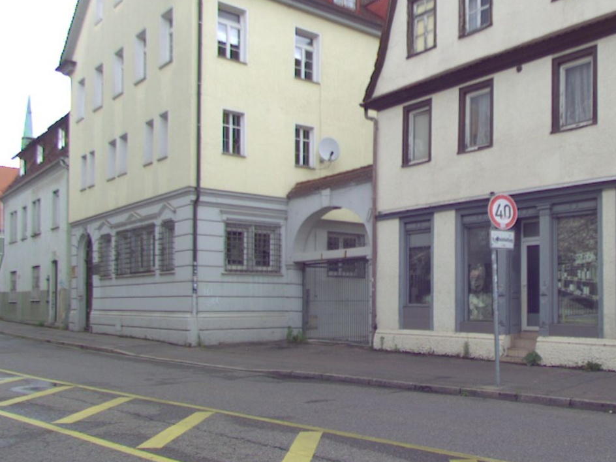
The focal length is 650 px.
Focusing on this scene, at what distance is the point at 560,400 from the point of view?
9103mm

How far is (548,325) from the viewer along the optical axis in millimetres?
12935

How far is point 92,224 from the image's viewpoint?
27.2 m

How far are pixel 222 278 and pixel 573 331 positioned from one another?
36.4 ft

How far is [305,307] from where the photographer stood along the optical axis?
21.2 m

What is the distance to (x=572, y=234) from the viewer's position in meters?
12.8

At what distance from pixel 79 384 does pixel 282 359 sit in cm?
531

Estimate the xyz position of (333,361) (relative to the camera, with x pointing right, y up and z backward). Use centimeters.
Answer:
(59, -296, -1507)

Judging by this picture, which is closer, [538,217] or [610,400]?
[610,400]

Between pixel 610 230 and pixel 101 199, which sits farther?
pixel 101 199

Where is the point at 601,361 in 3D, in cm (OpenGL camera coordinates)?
(559, -240, -1167)

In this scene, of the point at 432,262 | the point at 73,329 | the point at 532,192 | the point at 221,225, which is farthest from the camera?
the point at 73,329

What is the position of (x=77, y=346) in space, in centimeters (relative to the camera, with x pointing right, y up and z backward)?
(-702, -351, -2118)

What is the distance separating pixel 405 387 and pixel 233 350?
8521 mm

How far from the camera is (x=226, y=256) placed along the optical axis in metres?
20.5

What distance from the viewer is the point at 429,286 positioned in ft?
53.3

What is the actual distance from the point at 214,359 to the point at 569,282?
8.87 meters

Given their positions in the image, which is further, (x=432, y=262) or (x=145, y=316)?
(x=145, y=316)

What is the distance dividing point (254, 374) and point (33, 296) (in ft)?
79.9

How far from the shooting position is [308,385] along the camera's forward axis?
1172 centimetres

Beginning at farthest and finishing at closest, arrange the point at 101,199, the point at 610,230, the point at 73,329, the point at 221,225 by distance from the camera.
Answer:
1. the point at 73,329
2. the point at 101,199
3. the point at 221,225
4. the point at 610,230

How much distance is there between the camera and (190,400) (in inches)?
390

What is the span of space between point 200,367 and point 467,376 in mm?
6629
